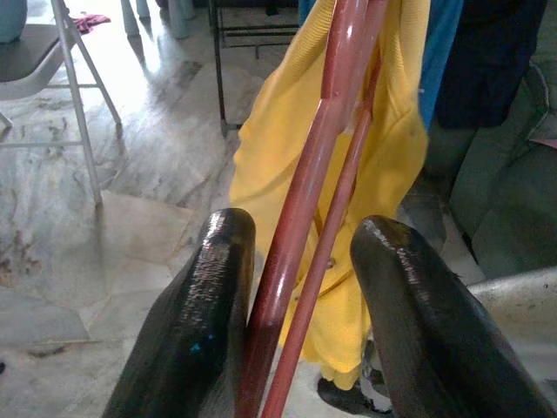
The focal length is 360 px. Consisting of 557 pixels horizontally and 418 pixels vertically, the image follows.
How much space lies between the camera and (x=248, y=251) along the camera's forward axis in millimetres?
77

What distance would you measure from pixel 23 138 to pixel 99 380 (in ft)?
3.092

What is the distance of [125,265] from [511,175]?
1018 millimetres

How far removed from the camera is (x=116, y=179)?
45.37 inches

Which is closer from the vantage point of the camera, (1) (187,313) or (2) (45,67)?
(1) (187,313)

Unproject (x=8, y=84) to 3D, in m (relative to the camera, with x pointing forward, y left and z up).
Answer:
(0.802, 0.625, 0.282)

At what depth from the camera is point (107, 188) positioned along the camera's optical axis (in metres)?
1.124

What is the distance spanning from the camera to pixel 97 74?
116.5 centimetres

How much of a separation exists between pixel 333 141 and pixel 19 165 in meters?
1.393

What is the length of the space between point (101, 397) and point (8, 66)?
31.28 inches

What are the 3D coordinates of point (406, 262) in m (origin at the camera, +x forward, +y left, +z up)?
(0.073, -0.025, -0.011)

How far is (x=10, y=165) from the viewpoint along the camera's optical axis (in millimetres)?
1164

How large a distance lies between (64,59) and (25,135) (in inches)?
18.87

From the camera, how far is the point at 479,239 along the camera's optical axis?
1025mm

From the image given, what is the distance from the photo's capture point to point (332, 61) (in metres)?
0.105

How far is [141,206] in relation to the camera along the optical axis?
3.559 ft

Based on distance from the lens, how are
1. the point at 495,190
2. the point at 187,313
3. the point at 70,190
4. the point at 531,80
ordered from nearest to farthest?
the point at 187,313
the point at 531,80
the point at 495,190
the point at 70,190

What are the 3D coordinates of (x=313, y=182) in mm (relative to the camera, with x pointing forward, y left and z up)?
(93, -8, 7)

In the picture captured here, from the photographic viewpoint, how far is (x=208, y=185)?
1.160m

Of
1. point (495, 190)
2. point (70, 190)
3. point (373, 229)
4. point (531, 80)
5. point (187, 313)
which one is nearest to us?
point (187, 313)

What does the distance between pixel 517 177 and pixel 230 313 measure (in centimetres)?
98.8

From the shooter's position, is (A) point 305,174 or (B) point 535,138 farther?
(B) point 535,138

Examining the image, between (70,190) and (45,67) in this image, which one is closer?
(45,67)
